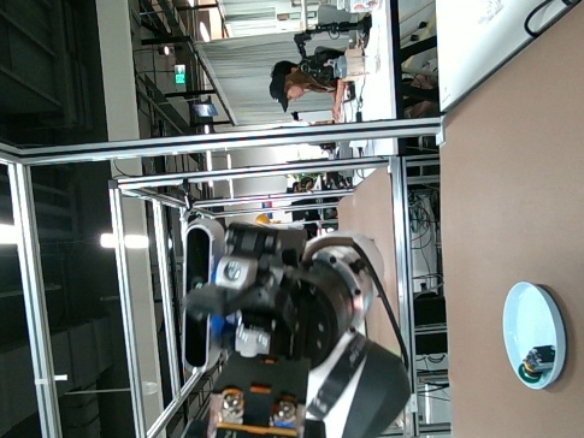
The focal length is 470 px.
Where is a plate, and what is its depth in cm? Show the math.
Position in the image: (534, 325)
Edge pixels: (534, 284), (534, 389)
Apparent size = 389 − 284 = 105 px
True size ≈ 17.8 cm
Depth = focal length × true size / apparent size = 470 × 17.8 / 105 = 79.7 cm
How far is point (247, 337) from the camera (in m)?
0.277
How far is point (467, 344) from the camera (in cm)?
115.7
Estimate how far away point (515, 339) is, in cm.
85.5
